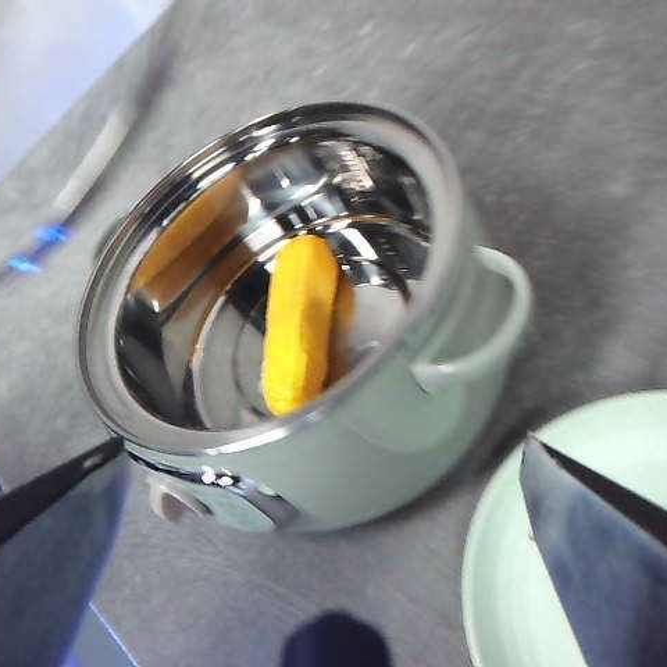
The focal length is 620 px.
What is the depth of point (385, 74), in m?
0.62
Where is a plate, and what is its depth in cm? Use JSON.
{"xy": [651, 473], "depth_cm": 32.6}
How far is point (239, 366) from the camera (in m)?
0.43
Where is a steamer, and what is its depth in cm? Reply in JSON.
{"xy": [286, 334], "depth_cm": 37.1}
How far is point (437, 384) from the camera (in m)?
0.29
